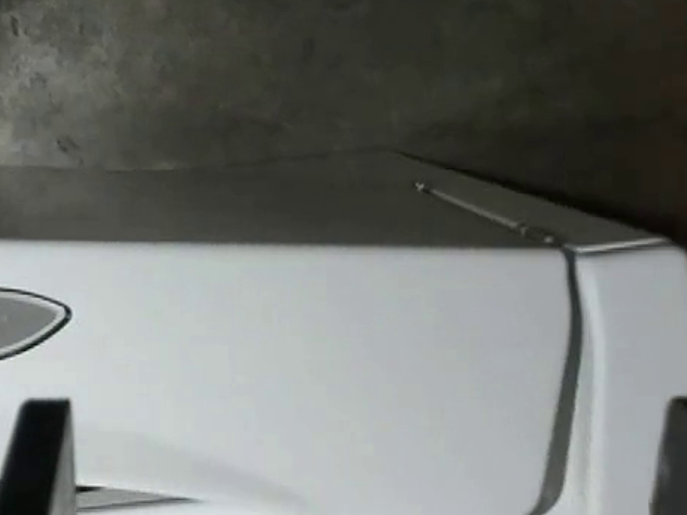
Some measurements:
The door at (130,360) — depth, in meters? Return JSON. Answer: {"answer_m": 0.490}
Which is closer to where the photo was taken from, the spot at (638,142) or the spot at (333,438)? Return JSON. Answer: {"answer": "spot at (333,438)"}
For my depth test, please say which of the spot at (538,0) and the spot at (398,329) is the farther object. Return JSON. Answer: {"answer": "spot at (538,0)"}
